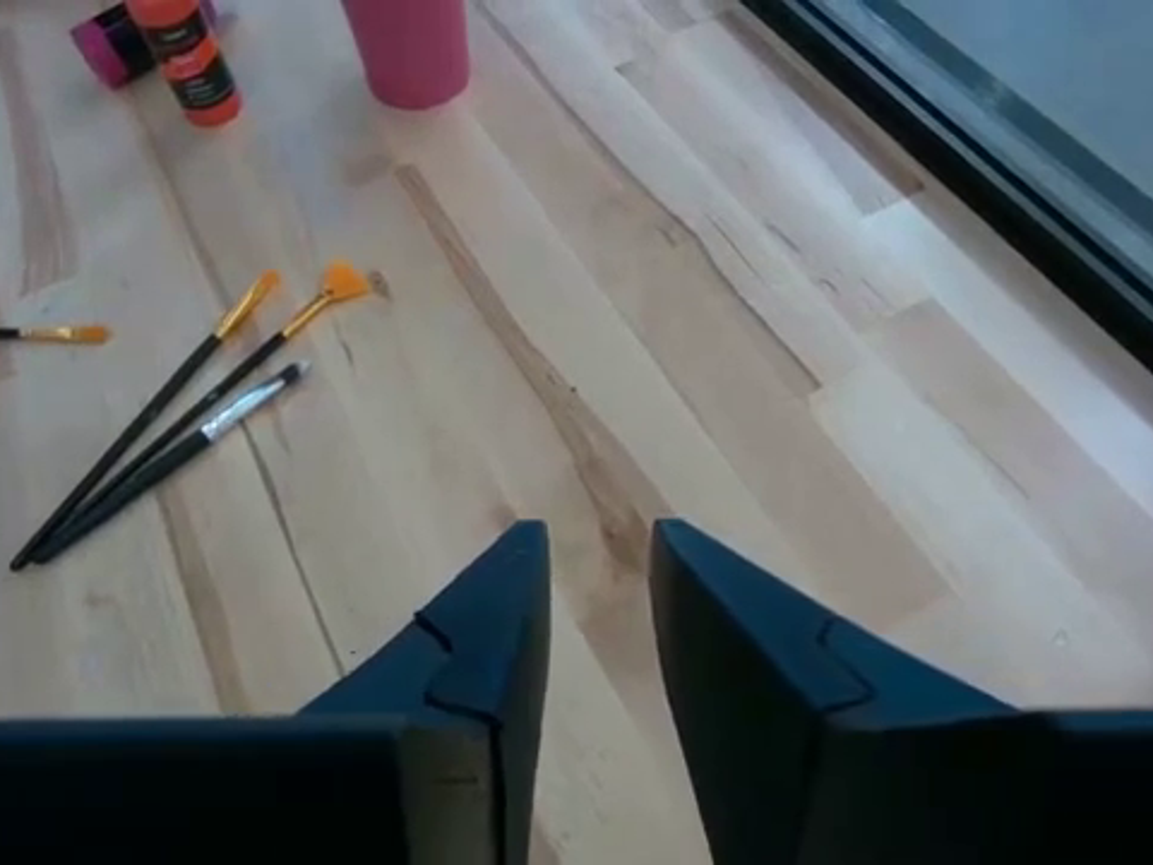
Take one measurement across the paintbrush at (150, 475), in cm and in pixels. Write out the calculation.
True span: about 13.5 cm
Edge pixels: (34, 560), (304, 364)
Apparent span = sqrt((304 - 34)^2 + (560 - 364)^2) = 334 px
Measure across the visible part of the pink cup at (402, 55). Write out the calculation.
True span: about 5.7 cm
Edge pixels: (361, 55), (467, 55)
Apparent span = 467 - 361 = 106 px
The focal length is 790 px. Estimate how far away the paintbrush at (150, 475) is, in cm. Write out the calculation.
Depth = focal length * true span / apparent span = 790 * 13.5 / 334 = 31.9 cm
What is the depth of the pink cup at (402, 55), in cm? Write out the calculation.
Depth = focal length * true span / apparent span = 790 * 5.7 / 106 = 42.5 cm
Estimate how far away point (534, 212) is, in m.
0.398
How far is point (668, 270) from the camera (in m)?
0.376
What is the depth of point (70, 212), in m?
0.416
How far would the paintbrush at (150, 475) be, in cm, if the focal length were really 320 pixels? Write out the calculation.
Depth = focal length * true span / apparent span = 320 * 13.5 / 334 = 12.9 cm
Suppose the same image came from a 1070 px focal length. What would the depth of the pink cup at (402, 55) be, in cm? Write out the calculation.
Depth = focal length * true span / apparent span = 1070 * 5.7 / 106 = 57.5 cm
